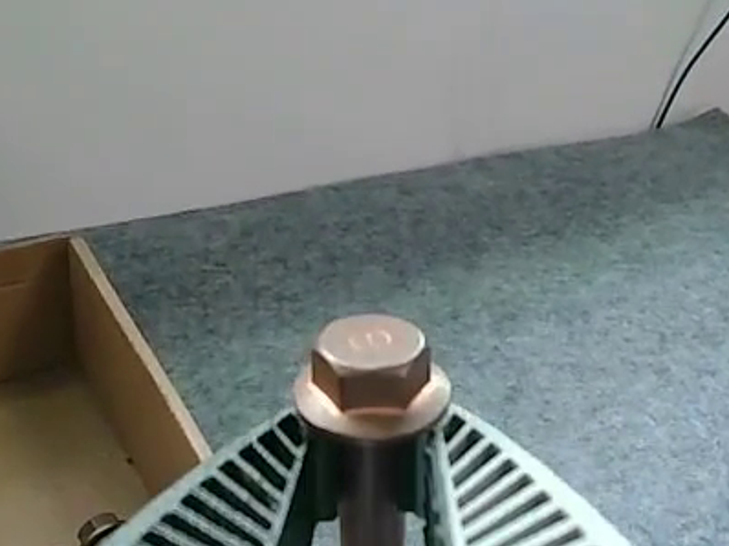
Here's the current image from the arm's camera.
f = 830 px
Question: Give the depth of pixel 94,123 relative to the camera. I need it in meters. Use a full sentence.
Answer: Pixel 94,123 is at a depth of 0.44m.

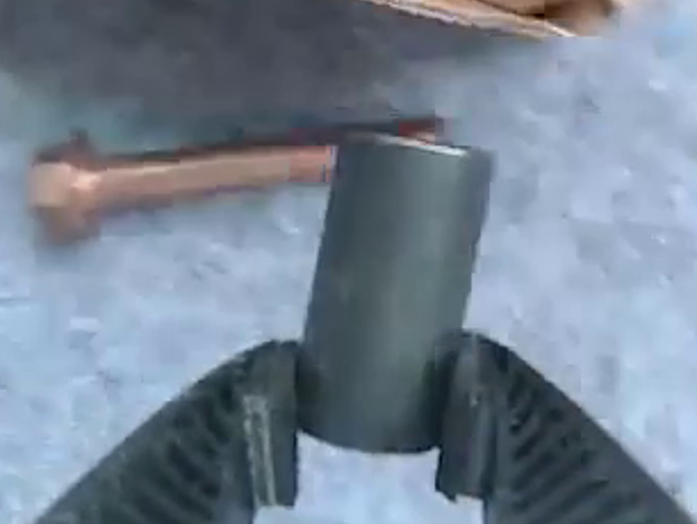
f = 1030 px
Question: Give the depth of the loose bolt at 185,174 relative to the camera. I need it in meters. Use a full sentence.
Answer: The loose bolt at 185,174 is at a depth of 0.19m.

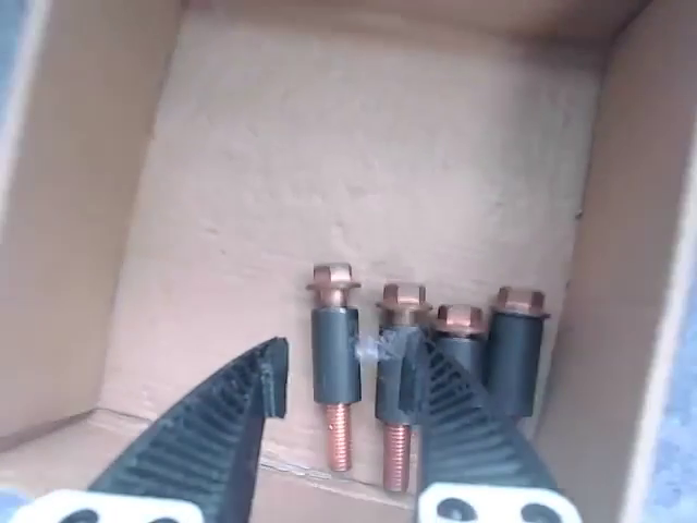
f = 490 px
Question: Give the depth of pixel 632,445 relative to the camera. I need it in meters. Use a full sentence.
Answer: Pixel 632,445 is at a depth of 0.13m.

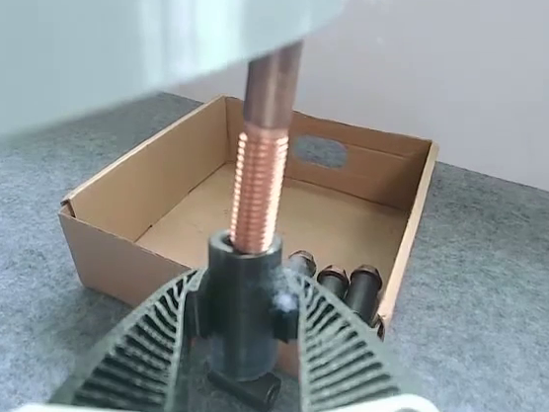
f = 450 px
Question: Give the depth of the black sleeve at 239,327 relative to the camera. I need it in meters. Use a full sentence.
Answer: The black sleeve at 239,327 is at a depth of 0.11m.

